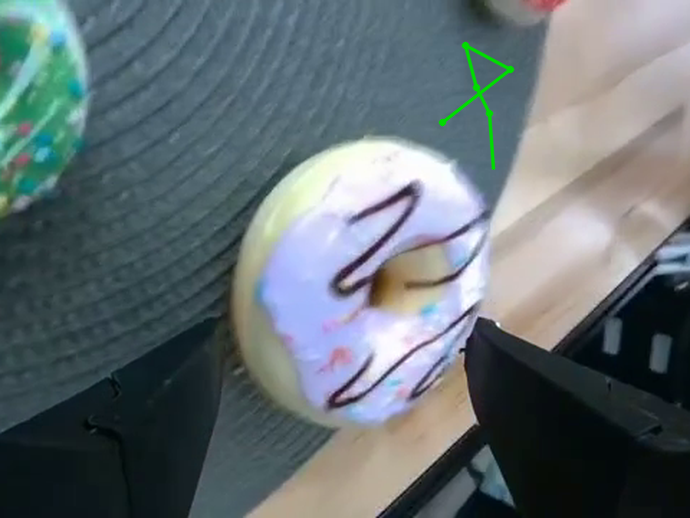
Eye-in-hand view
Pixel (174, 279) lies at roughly 12 cm from the camera.
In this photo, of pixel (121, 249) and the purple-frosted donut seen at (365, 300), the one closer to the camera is pixel (121, 249).
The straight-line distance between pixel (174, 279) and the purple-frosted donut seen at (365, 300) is 5 cm.
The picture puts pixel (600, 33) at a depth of 22 cm.
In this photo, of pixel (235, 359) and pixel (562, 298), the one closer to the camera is pixel (235, 359).
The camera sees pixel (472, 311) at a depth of 15 cm.
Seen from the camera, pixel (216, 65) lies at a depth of 11 cm.
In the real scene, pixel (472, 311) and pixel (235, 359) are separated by 8 cm, point to point.
